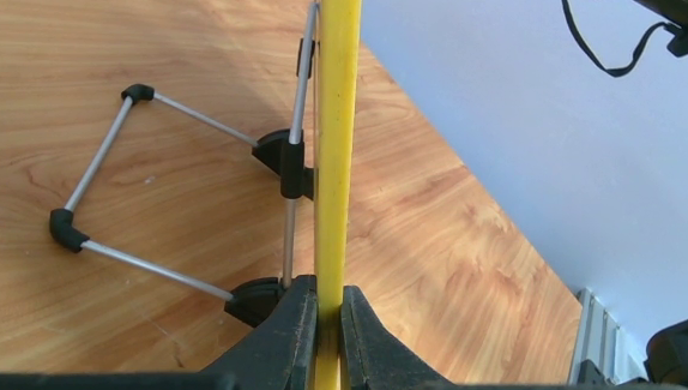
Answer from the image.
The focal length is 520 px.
Could you estimate how far point [68, 53] is from the camera?
1: 0.348 m 2: 0.740 m
Answer: 1
Distance of point [35, 238] from the lens?
1: 0.827 m 2: 1.511 m 3: 0.248 m 4: 0.453 m
Answer: 3
Range to point [375, 364]?
1: 0.193 m 2: 0.127 m 3: 0.084 m 4: 0.055 m
Answer: 3
How far into the scene is point [388, 189], counting from the camera?
1: 0.543 m 2: 0.279 m
Answer: 1
Point [620, 106] or point [338, 82], farther from camera?
1: point [620, 106] 2: point [338, 82]
Answer: 1
